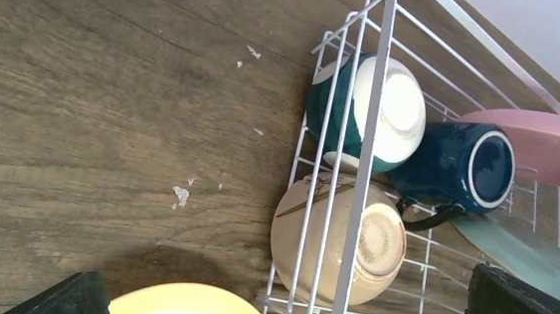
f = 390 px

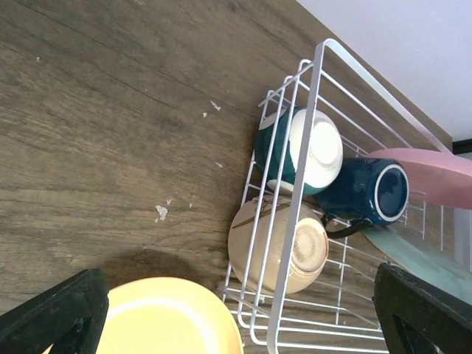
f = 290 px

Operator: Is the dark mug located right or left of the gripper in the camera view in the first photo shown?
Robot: right
